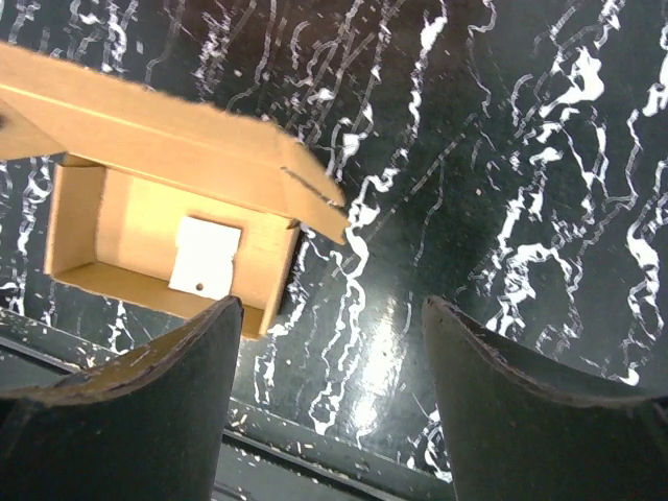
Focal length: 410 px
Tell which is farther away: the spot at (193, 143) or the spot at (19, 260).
spot at (19, 260)
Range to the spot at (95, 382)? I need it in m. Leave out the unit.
0.073
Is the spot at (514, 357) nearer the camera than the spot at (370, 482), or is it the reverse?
spot at (514, 357)
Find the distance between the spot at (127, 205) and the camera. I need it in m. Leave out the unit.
0.368
